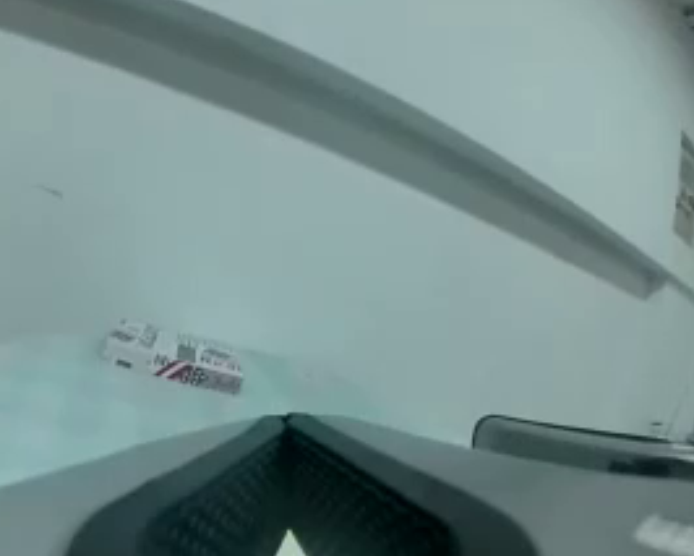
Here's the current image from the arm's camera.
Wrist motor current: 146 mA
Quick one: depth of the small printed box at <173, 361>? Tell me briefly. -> Estimated at 63.8 cm.
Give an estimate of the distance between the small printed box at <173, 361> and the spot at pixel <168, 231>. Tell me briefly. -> ~38.9 cm
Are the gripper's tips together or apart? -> Together at the tips
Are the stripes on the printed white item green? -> No, they are red
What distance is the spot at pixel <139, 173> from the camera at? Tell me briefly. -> Around 83.7 cm.
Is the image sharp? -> No, it is soft and blurry, with a dull greenish tint.
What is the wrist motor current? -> The wrist motor current is 146 mA.
